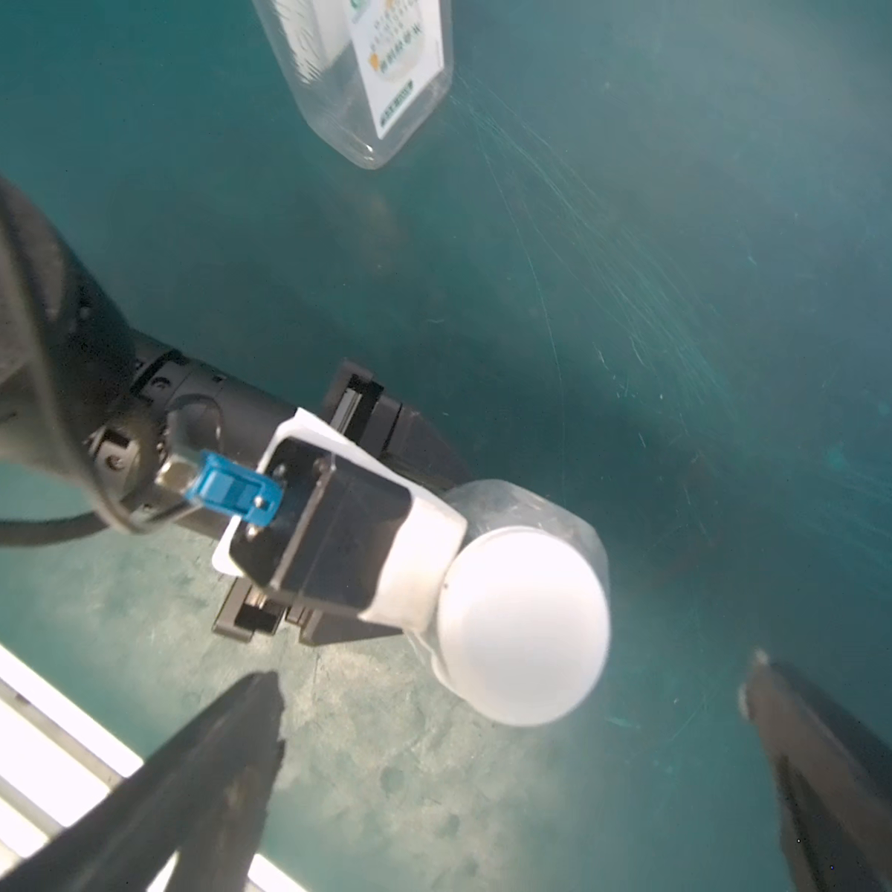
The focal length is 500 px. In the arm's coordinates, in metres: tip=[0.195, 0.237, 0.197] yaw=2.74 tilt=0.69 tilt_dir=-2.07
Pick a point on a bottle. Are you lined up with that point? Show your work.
Bottle: at (363, 53)
Where the gripper would land, going straight down: (484, 596)
Error right in the image: about -0.066 m
Error up in the image: about 0.245 m
Image right, in the arm's axes = (cos(yaw), sin(yaw)) = (cos(2.74), sin(2.74)) = (-0.920, 0.391)
Image up, in the arm's axes = (-sin(yaw), cos(yaw)) = (-0.391, -0.920)
Move = error right * image right + error up * image up = -0.066 * (-0.920, 0.391) + 0.245 * (-0.391, -0.920) = (-0.035, -0.251) m
New position = tip + move = (0.195, 0.237) + (-0.035, -0.251) = (0.160, -0.014) m
Distance to move = sqrt((-0.035)^2 + (-0.251)^2) = 0.253 m
Lined up (within 0.02 m)? 0.253 >= 0.02, so no
